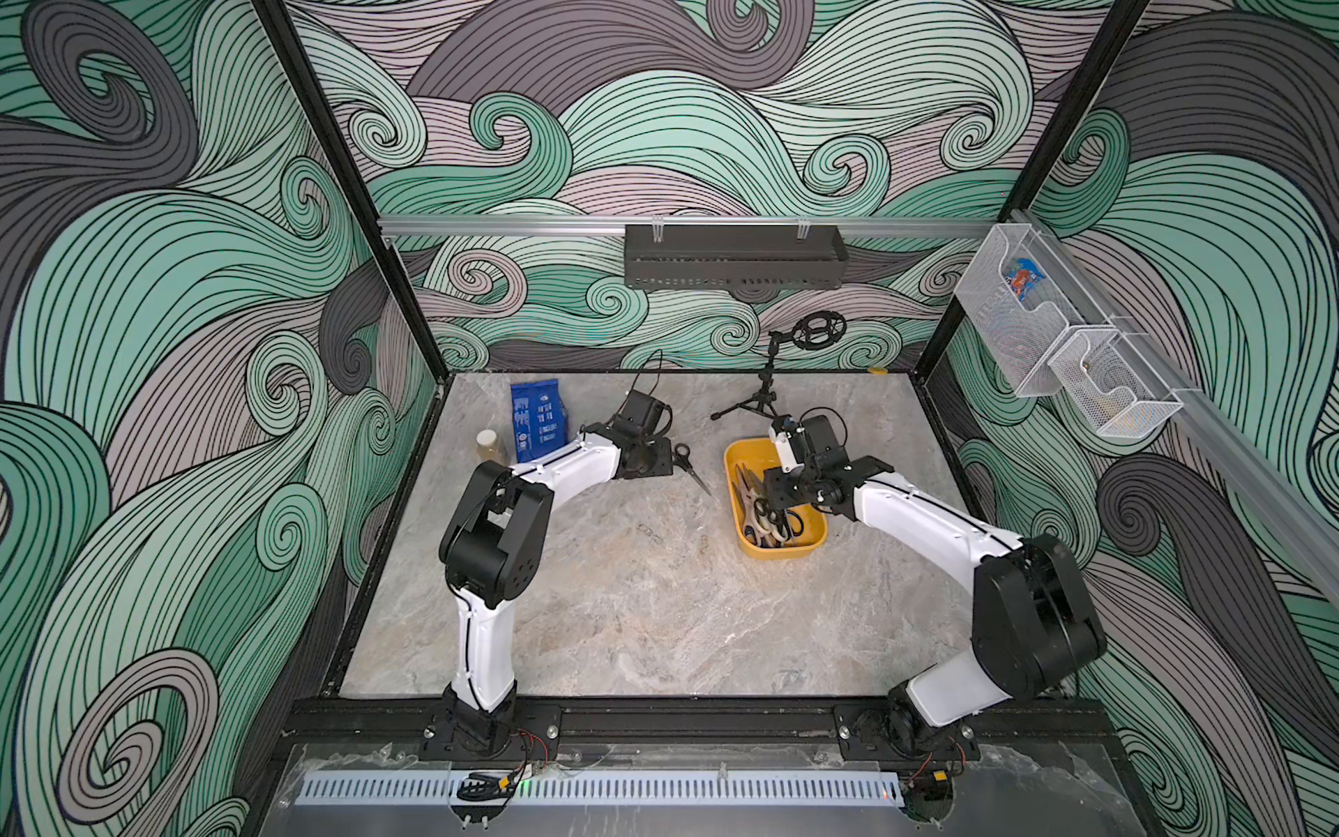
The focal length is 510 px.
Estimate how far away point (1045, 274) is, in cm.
83.9
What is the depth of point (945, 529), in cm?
52.1
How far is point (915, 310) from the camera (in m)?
1.144
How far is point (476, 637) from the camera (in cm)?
57.6
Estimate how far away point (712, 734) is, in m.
0.761
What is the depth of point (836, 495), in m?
0.648
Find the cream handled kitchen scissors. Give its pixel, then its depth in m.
(746, 498), 0.989 m
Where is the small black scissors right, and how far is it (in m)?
(686, 464), 1.061 m
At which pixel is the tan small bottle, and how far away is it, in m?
(485, 440), 0.975 m
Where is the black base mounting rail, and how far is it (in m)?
(321, 729), 0.758 m
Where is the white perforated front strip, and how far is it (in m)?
(320, 787), 0.708 m
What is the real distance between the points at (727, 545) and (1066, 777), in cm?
56.4
